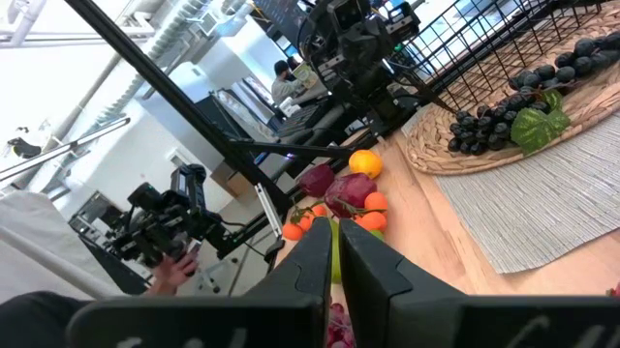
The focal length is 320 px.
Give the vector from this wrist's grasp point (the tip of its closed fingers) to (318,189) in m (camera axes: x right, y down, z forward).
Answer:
(0.013, 0.014, 0.618)

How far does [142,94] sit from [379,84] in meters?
4.697

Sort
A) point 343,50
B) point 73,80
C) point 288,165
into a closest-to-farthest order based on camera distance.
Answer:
point 343,50 → point 288,165 → point 73,80

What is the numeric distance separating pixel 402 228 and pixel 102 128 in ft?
16.595

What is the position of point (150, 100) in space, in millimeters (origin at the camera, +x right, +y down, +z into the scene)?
(-2402, -1161, 4777)

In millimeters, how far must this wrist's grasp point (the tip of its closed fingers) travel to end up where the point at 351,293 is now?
23

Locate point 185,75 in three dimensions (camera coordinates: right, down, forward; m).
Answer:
(-1.656, -1.356, 4.237)

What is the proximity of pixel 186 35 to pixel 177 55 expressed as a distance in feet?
0.914

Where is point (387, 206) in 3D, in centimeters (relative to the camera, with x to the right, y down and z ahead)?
(13.0, 4.9, 51.0)

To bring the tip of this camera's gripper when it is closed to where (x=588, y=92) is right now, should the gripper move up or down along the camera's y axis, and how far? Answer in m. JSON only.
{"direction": "up", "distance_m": 0.116}

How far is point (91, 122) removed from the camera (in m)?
4.188

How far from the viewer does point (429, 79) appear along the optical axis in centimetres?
74.2

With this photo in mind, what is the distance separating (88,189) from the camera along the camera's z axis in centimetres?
493.7

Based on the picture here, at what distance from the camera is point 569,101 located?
371 millimetres

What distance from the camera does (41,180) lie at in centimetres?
445.6

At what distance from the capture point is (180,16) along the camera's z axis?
3.626 metres

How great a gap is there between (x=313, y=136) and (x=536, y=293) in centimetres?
77.7

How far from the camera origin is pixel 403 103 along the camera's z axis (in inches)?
28.64

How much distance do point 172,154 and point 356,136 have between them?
501.3 cm

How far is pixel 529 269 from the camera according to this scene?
10.66 inches

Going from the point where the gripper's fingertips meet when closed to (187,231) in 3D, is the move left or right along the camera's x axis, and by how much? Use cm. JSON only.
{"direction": "left", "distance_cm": 34.8}

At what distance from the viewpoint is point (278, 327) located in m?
0.035

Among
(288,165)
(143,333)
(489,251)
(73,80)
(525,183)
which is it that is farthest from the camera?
(73,80)

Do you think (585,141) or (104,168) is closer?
(585,141)

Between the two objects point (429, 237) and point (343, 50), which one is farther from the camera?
point (343, 50)

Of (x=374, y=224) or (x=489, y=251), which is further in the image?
(x=374, y=224)

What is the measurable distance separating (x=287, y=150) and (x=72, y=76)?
4.365 metres
